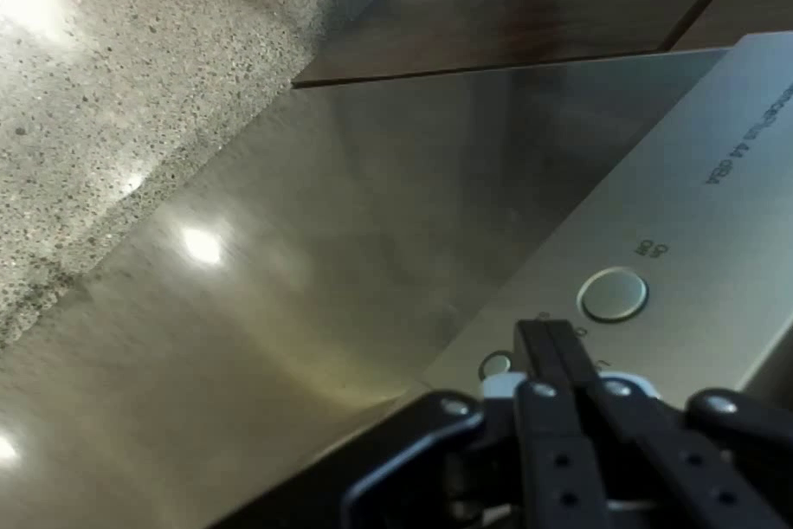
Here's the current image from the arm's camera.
width of the large round button @ <613, 294> in scene (millimeters): 23
Euclidean distance the silver panel @ <749, 217> to the large round button @ <613, 294> (millimeters): 49
